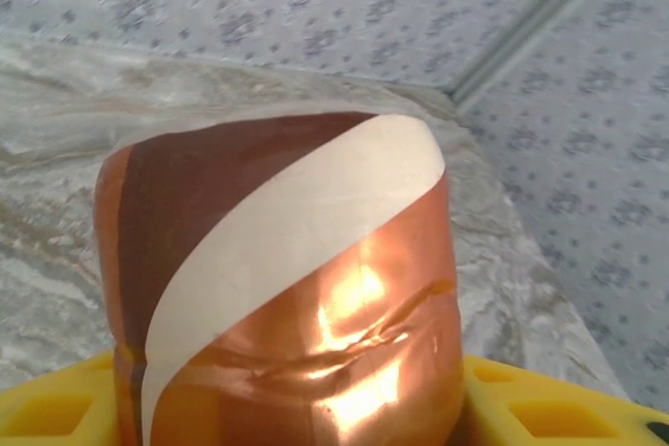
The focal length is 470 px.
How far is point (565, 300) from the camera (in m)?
0.599
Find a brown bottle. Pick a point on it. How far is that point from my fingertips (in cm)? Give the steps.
Where the fingertips would meet: at (306, 375), depth ≈ 9.3 cm
Brown bottle: at (276, 257), depth ≈ 6.0 cm
Forward = object depth − fingertip depth = 6.0 − 9.3 = -3.3 cm
Right of the fingertips ≈ -0.4 cm
Down from the fingertips ≈ -2.8 cm
Distance = √(forward² + right² + down²) = √((-3.3)² + (-0.4)² + (-2.8)²) = 4.3 cm
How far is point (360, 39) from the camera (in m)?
0.616
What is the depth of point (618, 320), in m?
0.623
